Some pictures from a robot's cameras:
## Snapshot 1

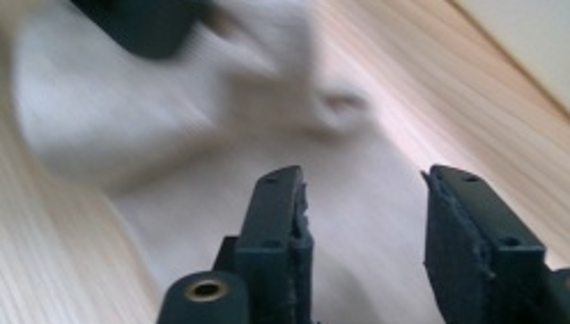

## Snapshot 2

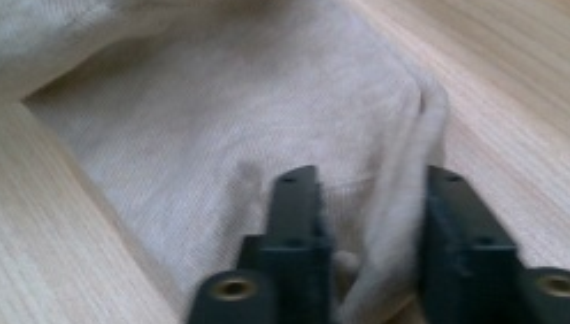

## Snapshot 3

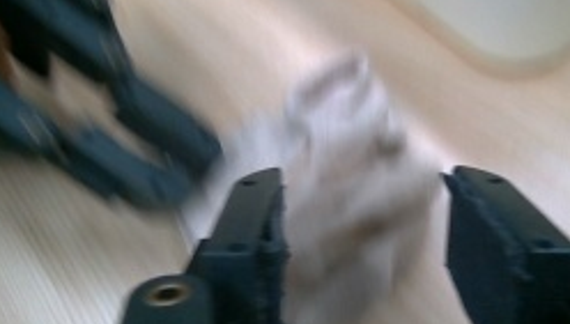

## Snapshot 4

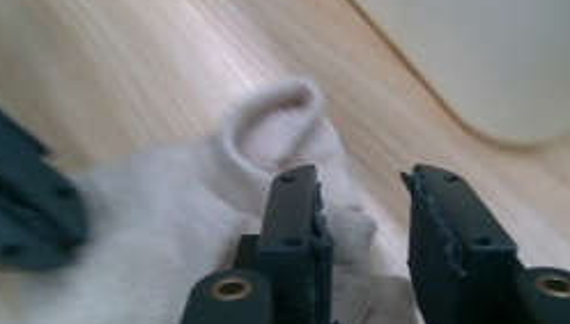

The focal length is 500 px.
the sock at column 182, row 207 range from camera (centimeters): 10.7
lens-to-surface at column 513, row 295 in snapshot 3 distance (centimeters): 6.6
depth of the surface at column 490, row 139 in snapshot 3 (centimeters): 17.4
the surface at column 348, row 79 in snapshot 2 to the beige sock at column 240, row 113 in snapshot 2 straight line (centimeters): 2.7
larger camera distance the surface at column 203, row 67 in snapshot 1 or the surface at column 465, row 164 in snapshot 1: surface at column 465, row 164 in snapshot 1
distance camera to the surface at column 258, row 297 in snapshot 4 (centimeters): 6.2
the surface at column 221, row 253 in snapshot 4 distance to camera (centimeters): 10.1
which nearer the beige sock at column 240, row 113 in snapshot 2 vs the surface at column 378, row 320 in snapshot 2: surface at column 378, row 320 in snapshot 2
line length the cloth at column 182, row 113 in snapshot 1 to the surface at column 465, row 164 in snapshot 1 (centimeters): 9.5
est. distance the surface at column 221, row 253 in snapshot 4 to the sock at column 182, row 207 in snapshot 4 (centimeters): 1.4
